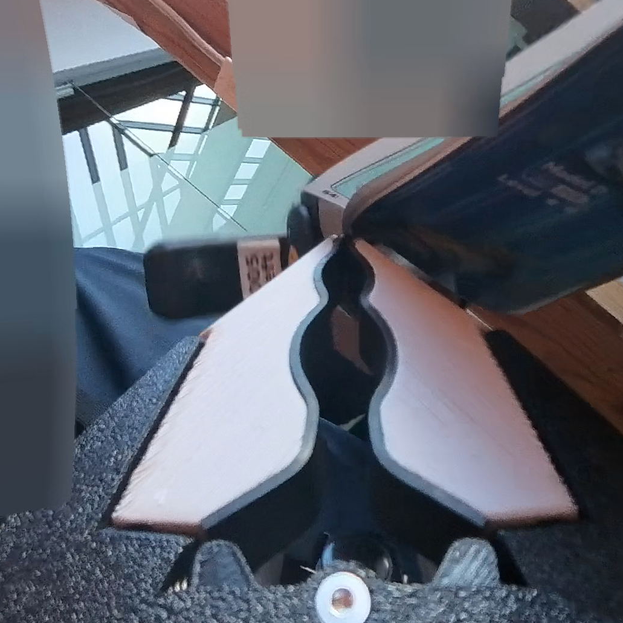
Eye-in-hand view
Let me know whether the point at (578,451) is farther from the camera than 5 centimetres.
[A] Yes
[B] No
A
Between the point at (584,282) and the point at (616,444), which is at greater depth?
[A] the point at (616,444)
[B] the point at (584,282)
B
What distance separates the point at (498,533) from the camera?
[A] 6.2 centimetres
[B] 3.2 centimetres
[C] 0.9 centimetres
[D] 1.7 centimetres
A
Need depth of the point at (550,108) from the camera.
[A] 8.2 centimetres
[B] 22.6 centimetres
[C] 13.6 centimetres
A
